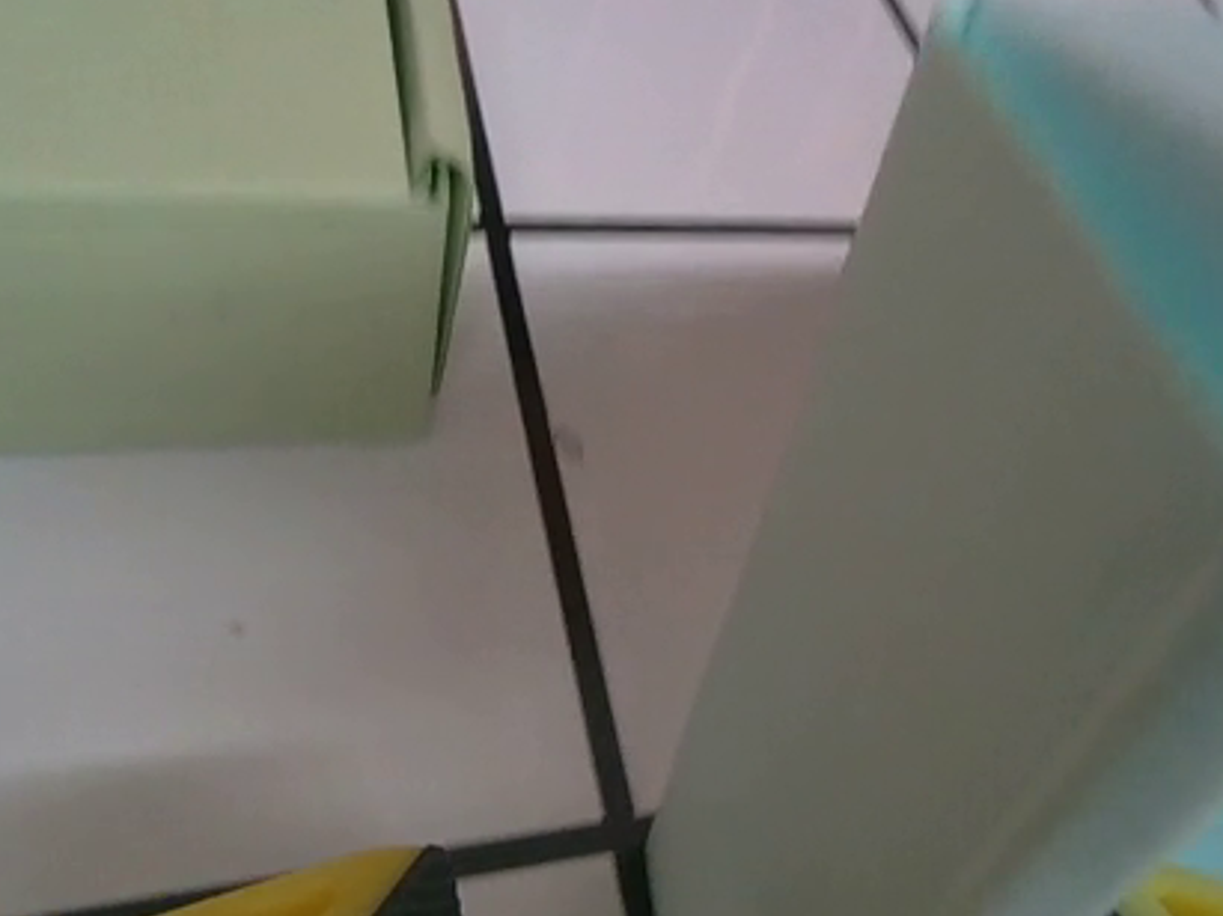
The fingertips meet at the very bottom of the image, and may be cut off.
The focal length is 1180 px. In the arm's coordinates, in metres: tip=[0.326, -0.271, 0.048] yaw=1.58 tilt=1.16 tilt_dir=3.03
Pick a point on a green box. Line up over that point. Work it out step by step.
Green box: pixel (126, 114)
Where the gripper would land: (750, 904)
Offset right in the picture ≈ -0.071 m
Offset up in the picture ≈ 0.078 m
Picture right, in the arm's axes = (cos(yaw), sin(yaw)) = (cos(1.58), sin(1.58)) = (-0.009, 1.000)
Picture up, in the arm's axes = (-sin(yaw), cos(yaw)) = (-1.000, -0.009)
Move = offset right × picture right + offset up × picture up = -0.071 × (-0.009, 1.000) + 0.078 × (-1.000, -0.009) = (-0.077, -0.072) m
Goal = tip + move = (0.326, -0.271) + (-0.077, -0.072) = (0.249, -0.343) m
Distance to move = √((-0.077)² + (-0.072)²) = 0.105 m
Already lined up (within 0.02 m)? 0.105 ≥ 0.02, so no
